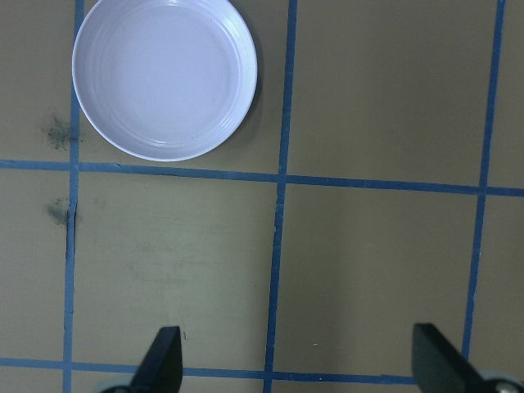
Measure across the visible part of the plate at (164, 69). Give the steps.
Real size ≈ 19.5 cm
Opposite edges: (73, 80), (255, 80)
Size in the image = 255 - 73 = 182 px
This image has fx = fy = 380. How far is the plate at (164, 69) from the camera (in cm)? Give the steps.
Depth = focal length * real size / size in the image = 380 * 19.5 / 182 = 40.7 cm
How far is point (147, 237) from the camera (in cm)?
44.2
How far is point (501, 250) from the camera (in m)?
0.46
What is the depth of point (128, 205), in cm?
43.9
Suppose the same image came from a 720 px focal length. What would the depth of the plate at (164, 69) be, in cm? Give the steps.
Depth = focal length * real size / size in the image = 720 * 19.5 / 182 = 77.1 cm
